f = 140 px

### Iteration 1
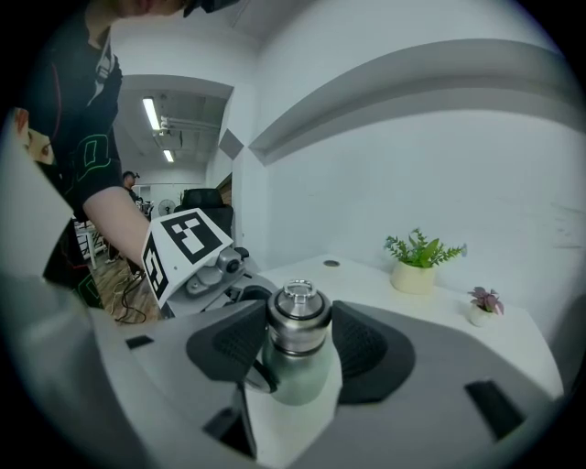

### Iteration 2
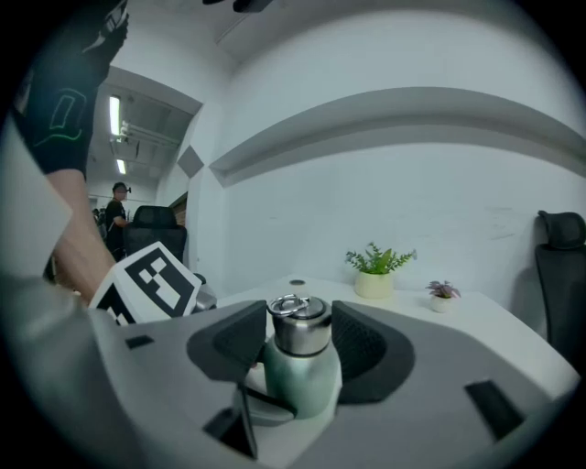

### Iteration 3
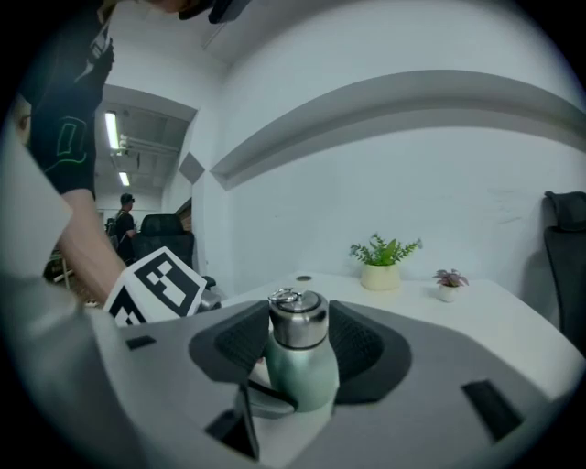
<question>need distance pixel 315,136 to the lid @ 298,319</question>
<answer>75.1 centimeters.</answer>
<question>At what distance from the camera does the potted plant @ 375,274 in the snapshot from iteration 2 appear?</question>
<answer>39.5 centimeters.</answer>
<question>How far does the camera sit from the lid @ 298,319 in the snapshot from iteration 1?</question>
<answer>7.9 centimeters.</answer>
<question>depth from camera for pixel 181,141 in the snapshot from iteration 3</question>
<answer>191.7 centimeters.</answer>
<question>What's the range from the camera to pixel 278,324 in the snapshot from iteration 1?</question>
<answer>8.0 centimeters.</answer>
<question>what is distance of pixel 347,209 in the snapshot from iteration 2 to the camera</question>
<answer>54.8 centimeters.</answer>
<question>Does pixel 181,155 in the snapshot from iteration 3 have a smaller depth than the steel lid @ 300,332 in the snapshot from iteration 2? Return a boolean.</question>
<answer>False</answer>
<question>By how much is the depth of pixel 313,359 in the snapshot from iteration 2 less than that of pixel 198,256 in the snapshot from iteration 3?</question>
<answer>98.5 centimeters.</answer>
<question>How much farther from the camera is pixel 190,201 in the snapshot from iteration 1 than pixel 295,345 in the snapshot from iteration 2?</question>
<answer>92.1 centimeters.</answer>
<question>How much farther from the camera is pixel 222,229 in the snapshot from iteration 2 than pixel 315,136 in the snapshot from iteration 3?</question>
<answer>44.2 centimeters.</answer>
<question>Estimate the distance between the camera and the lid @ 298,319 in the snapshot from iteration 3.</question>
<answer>8.3 centimeters.</answer>
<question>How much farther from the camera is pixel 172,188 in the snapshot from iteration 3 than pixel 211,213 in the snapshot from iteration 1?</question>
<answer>113.7 centimeters.</answer>
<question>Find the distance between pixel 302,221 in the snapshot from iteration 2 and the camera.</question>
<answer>65.9 centimeters.</answer>
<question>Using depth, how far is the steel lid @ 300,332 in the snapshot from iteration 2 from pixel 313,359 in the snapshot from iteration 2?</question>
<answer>3.3 centimeters.</answer>
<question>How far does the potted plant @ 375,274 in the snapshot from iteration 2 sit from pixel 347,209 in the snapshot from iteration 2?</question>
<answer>27.9 centimeters.</answer>
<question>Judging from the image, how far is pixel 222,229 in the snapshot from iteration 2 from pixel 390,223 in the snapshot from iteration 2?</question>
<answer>111.7 centimeters.</answer>
